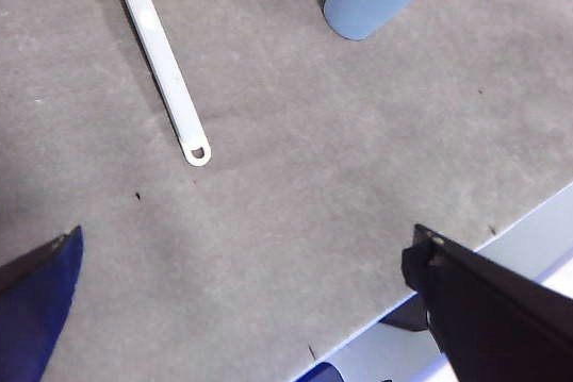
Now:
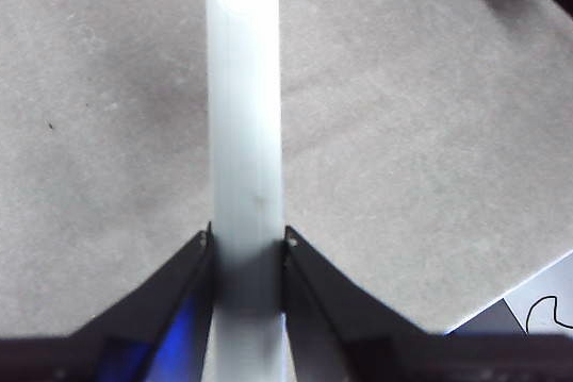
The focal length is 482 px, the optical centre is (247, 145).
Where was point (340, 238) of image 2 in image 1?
[251, 251]
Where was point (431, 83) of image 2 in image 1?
[327, 132]
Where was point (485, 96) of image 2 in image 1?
[366, 148]
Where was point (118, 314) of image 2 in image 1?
on the gripper
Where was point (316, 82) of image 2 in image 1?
[236, 114]
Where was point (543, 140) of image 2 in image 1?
[408, 189]
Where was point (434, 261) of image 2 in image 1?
[329, 278]
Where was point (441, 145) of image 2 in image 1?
[334, 181]
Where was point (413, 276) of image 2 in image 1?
[312, 290]
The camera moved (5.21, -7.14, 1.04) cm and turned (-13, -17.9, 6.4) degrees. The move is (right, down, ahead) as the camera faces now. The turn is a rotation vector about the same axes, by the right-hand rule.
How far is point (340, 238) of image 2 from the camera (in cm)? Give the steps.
In image 1: (251, 251)
Lens distortion: small
Without the rotation = (251, 251) rotated by (13, 17.9, -6.4) degrees = (412, 132)
Shift in y = 132 − 238 = -106 px
Pixels from centre = 132 − 145 = -13 px
Depth = (focal length × move down − pixels from centre × move ahead) ÷ shift = (482 × (-7.14) − (-13) × 1.04) ÷ (-106) = (-3441.48 − (-13.52)) ÷ (-106) = -3427.96 ÷ (-106) = 32.3 cm
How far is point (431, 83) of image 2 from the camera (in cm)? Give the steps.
In image 1: (327, 132)
Lens distortion: small
Without the rotation = (327, 132) rotated by (13, 17.9, -6.4) degrees = (494, -8)
Shift in y = -8 − 83 = -91 px
Pixels from centre = -8 − 145 = -153 px
Depth = (focal length × move down − pixels from centre × move ahead) ÷ shift = (482 × (-7.14) − (-153) × 1.04) ÷ (-91) = (-3441.48 − (-159.12)) ÷ (-91) = -3282.36 ÷ (-91) = 36.1 cm
